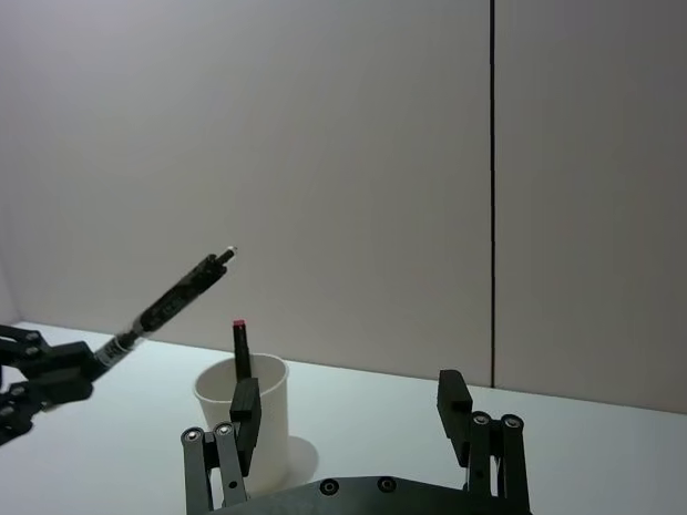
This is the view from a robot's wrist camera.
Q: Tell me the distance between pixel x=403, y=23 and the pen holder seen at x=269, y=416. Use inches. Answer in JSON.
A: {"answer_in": 16.6}
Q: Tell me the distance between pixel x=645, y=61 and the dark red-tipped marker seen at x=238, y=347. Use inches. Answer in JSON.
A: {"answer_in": 18.3}
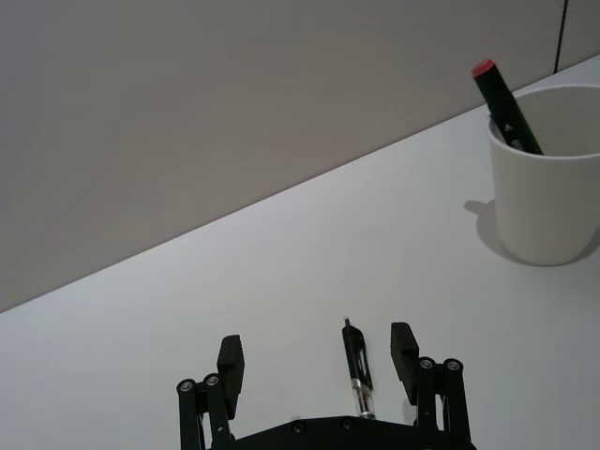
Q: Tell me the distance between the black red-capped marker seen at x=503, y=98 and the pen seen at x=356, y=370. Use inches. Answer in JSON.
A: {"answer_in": 8.2}
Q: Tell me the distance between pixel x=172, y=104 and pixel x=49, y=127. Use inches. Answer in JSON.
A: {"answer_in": 4.5}
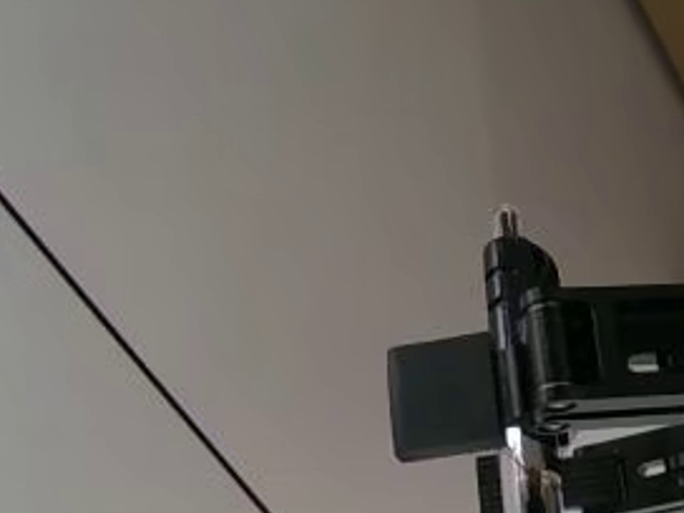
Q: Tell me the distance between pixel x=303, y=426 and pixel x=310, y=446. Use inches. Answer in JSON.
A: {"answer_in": 0.5}
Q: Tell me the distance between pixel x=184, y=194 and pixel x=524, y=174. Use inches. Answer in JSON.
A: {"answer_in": 10.8}
